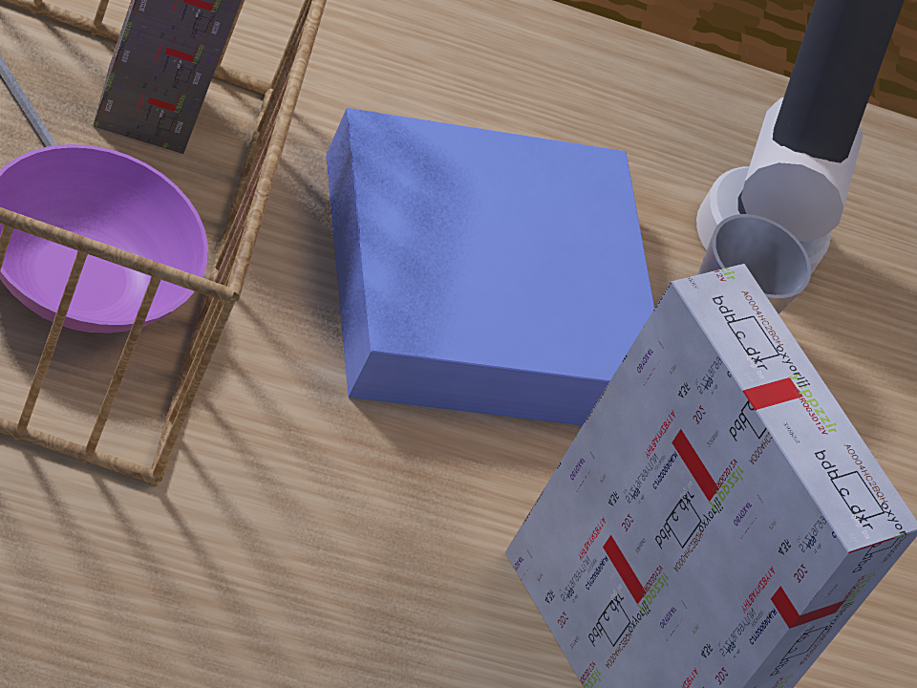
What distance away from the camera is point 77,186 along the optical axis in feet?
6.191

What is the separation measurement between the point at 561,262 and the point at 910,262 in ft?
1.169

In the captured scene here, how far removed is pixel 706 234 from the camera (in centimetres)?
208.2

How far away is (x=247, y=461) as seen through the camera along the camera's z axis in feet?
5.967

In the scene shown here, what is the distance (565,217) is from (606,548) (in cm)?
33.4

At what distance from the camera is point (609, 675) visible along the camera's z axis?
1.765 m

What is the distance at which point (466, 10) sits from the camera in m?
2.171

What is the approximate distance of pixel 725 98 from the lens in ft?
7.243

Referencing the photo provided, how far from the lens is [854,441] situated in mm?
1588

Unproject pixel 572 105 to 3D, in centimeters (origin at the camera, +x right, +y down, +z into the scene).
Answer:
(9.1, -19.1, 214.2)

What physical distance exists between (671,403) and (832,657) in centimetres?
32.6

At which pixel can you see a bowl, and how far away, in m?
(104, 213), 1.894 m

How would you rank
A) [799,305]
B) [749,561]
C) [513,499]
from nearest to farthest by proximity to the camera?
[749,561], [513,499], [799,305]

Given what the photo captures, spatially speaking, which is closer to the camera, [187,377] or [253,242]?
[253,242]

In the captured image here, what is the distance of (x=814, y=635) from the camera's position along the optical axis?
5.347ft

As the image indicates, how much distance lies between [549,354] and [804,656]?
337 mm

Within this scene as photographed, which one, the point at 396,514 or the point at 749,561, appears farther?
the point at 396,514

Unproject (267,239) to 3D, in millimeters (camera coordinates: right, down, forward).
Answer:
(-139, -76, 1948)
